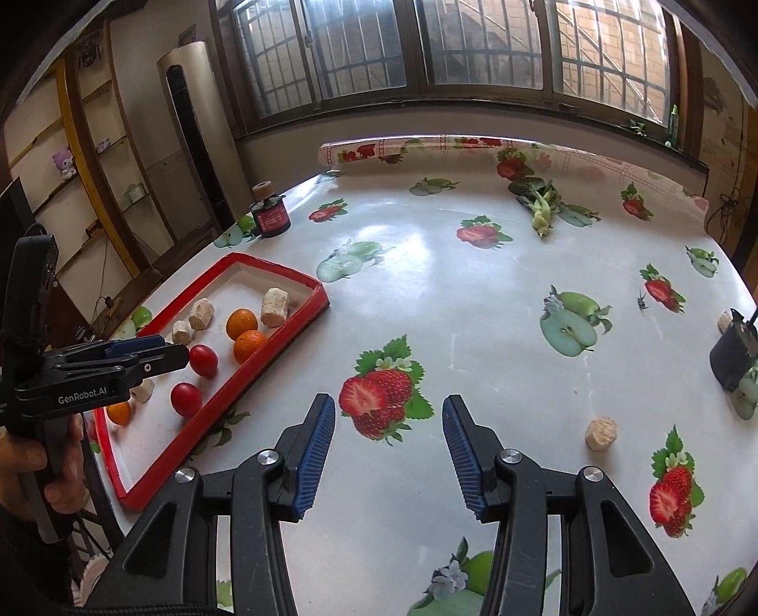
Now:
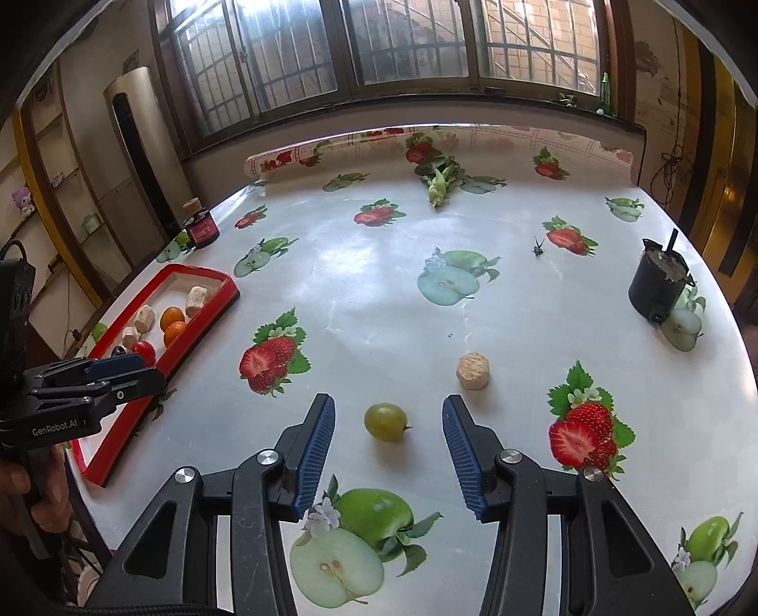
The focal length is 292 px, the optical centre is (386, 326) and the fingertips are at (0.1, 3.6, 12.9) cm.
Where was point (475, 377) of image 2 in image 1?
[607, 442]
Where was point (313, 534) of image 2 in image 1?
[435, 594]
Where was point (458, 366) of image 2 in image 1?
[591, 428]
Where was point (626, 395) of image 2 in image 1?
[703, 460]
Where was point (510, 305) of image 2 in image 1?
[624, 363]
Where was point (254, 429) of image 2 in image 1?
[365, 481]
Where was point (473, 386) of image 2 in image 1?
[599, 449]
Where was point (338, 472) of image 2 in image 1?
[468, 534]
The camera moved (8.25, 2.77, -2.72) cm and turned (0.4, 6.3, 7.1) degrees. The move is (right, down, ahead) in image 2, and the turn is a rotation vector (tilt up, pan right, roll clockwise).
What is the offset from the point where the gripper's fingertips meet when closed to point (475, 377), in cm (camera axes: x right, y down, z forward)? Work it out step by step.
Same point in image 1: (607, 442)
Lens distortion: too large to triangulate
Depth by eye ≈ 18.7 cm
Right of the camera ≈ 6.0 cm
Down from the camera ≈ 3.4 cm
Offset = (right, down, depth) − fingertips = (6.0, 3.4, 18.7) − (0.1, 3.6, 12.9) = (5.9, -0.2, 5.8) cm
Is that point where the fingertips would close? no
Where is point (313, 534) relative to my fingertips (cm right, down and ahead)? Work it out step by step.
Same point in image 1: (435, 594)
Lens distortion: too large to triangulate
Depth by eye ≈ 14.6 cm
Right of the camera ≈ -4.6 cm
Down from the camera ≈ 13.1 cm
Offset = (right, down, depth) − fingertips = (-4.6, 13.1, 14.6) − (0.1, 3.6, 12.9) = (-4.7, 9.5, 1.7) cm
Is that point where the fingertips would close? no
